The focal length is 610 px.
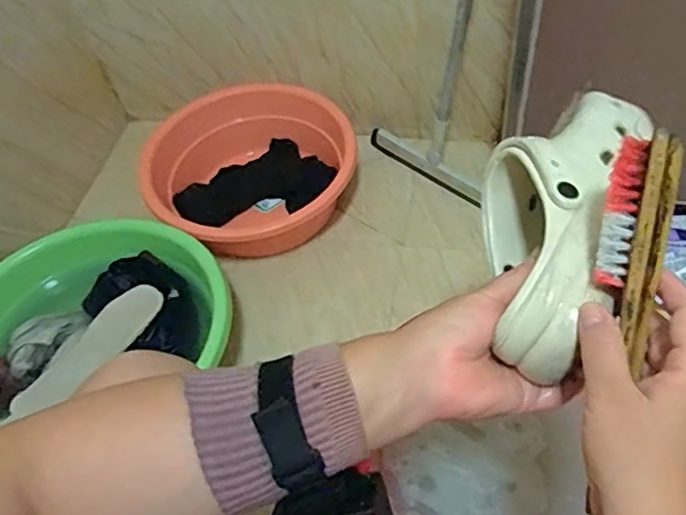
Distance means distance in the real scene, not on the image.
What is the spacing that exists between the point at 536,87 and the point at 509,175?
1.289 ft

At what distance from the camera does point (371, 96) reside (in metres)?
1.06

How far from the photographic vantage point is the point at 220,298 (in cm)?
89.3

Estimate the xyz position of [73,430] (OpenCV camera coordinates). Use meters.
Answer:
(-0.136, 0.088, 0.340)

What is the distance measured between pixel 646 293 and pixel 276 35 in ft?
2.81

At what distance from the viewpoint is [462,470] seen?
28.21 inches

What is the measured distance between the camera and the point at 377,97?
1.06 metres

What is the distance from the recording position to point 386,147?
1.12 metres

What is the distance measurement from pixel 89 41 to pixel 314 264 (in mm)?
531

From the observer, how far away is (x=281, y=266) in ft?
3.40

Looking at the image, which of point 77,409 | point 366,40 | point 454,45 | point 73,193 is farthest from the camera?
point 73,193

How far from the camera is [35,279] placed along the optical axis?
36.85 inches

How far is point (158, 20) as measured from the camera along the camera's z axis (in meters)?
1.06

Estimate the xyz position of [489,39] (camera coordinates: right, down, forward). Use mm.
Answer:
(238, -351, 956)

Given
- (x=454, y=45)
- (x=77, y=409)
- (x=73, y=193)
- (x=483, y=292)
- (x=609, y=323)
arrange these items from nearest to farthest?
(x=609, y=323)
(x=77, y=409)
(x=483, y=292)
(x=454, y=45)
(x=73, y=193)

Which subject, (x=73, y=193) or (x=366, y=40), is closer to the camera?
(x=366, y=40)

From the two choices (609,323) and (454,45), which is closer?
(609,323)

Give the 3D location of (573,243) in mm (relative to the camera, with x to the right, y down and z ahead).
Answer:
(144, -8, 367)

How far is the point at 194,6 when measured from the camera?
1.03m

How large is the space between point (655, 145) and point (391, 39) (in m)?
0.73

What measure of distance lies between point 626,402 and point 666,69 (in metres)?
0.61

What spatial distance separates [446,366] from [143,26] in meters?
0.94

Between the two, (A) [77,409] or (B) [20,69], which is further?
(B) [20,69]
